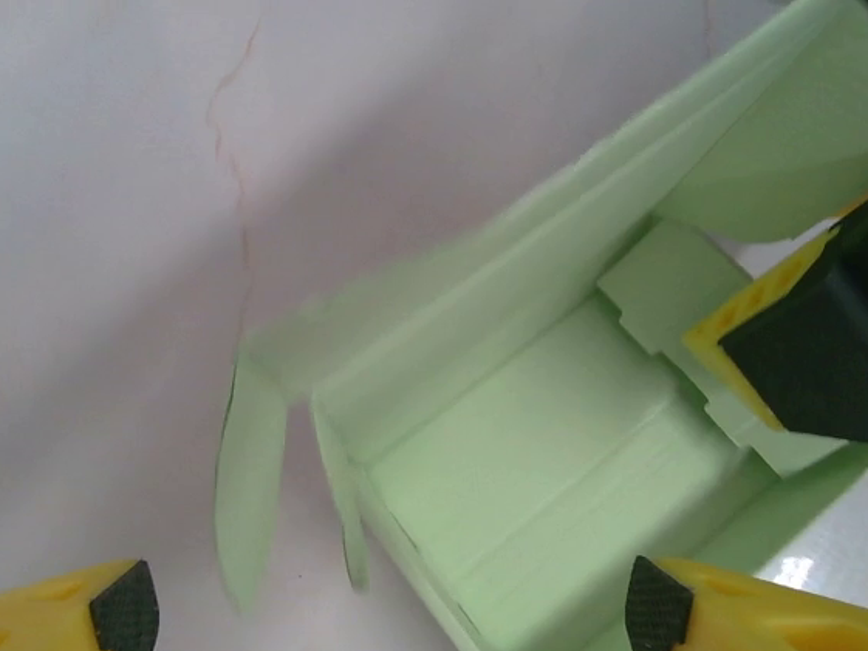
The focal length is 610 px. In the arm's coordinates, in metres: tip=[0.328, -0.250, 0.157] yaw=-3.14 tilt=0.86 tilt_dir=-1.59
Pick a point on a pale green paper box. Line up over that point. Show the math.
Pale green paper box: pixel (525, 433)
Going straight down, the gripper lands at: (387, 612)
Error right in the picture ≈ 0.056 m
Error up in the picture ≈ 0.067 m
Picture right, in the arm's axes = (cos(yaw), sin(yaw)) = (cos(-3.14), sin(-3.14)) = (-1.000, -0.002)
Picture up, in the arm's axes = (-sin(yaw), cos(yaw)) = (0.002, -1.000)
Move = error right × picture right + error up × picture up = 0.056 × (-1.000, -0.002) + 0.067 × (0.002, -1.000) = (-0.056, -0.067) m
Target = tip + move = (0.328, -0.250) + (-0.056, -0.067) = (0.272, -0.317) m
Length of the move = √((-0.056)² + (-0.067)²) = 0.087 m
Lined up before moving (within 0.02 m)? 0.087 ≥ 0.02, so no
